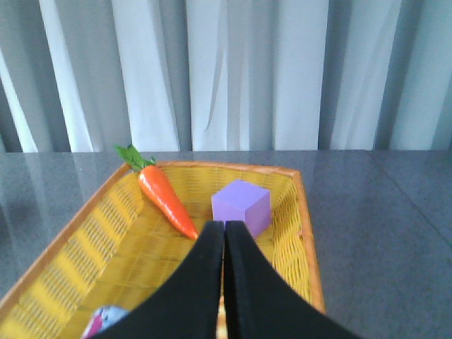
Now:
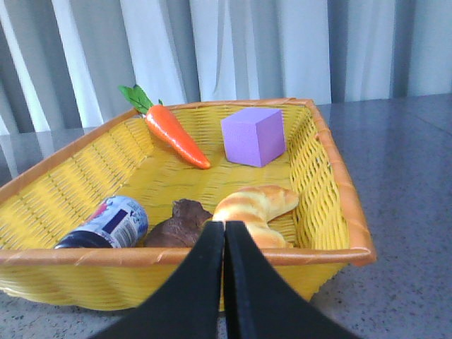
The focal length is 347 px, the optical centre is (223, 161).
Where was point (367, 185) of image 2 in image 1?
[342, 279]
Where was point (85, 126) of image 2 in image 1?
[73, 150]
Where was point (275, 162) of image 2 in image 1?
[259, 237]
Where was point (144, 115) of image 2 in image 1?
[136, 172]
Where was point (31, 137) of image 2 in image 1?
[19, 161]
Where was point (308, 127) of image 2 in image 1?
[293, 211]
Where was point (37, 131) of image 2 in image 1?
[25, 151]
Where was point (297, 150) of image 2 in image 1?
[281, 231]
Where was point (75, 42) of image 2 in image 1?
[69, 74]
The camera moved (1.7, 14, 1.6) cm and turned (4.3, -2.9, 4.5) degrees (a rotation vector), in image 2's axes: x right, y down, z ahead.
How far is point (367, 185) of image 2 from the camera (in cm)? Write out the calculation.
Same point in image 1: (342, 279)
Lens distortion: small
Without the rotation = (342, 279) rotated by (-4.3, 2.9, -4.5) degrees = (376, 301)
Disparity in y = 301 − 185 = 116 px
Pixels from centre = 301 − 161 = 140 px
Depth = (focal length × move down − pixels from centre × move ahead) / disparity = (347 × 14 − 140 × 1.6) / 116 = (4858 − 224) / 116 = 4634 / 116 = 39.9 cm
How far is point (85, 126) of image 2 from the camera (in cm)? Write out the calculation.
Same point in image 1: (73, 150)
Lens distortion: small
Without the rotation = (73, 150) rotated by (-4.3, 2.9, -4.5) degrees = (94, 187)
Disparity in y = 187 − 126 = 61 px
Pixels from centre = 187 − 161 = 26 px
Depth = (focal length × move down − pixels from centre × move ahead) / disparity = (347 × 14 − 26 × 1.6) / 61 = (4858 − 41.6) / 61 = 4816.4 / 61 = 79.0 cm
